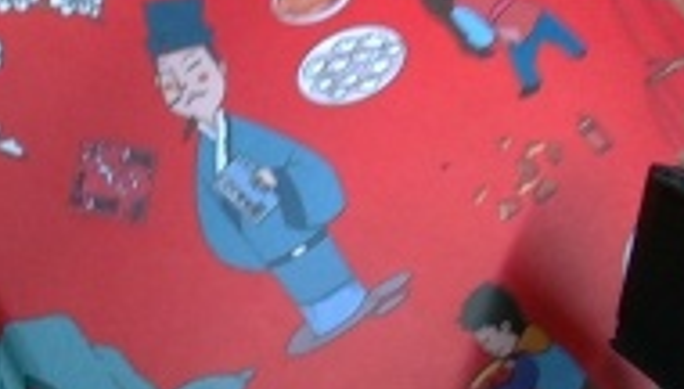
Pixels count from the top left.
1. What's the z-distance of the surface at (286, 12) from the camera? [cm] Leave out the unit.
10.1
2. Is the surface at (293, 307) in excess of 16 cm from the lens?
No
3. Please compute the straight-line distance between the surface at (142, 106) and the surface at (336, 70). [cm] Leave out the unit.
2.5
